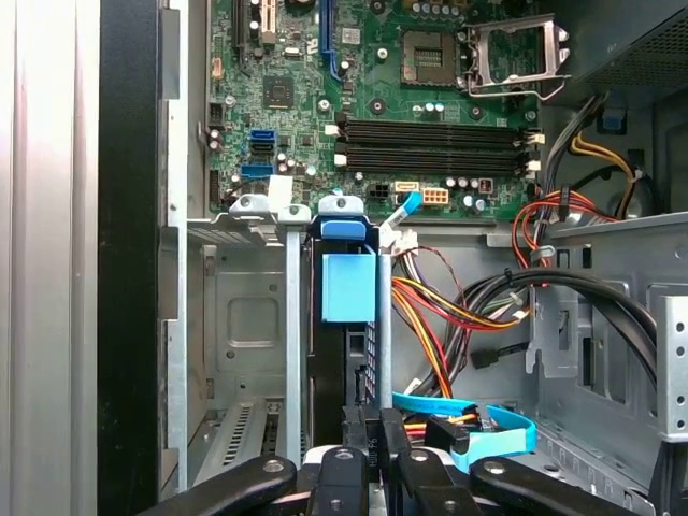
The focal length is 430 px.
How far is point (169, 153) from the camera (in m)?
0.149
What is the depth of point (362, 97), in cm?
31.3
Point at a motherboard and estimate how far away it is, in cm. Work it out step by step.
Location: (335, 96)
Opposite edges: (208, 110), (536, 110)
Size in the image = 536 - 208 = 328 px
True size ~ 24.7 cm
Depth = focal length * true size / size in the image = 430 * 24.7 / 328 = 32.4 cm
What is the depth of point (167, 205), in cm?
15.0
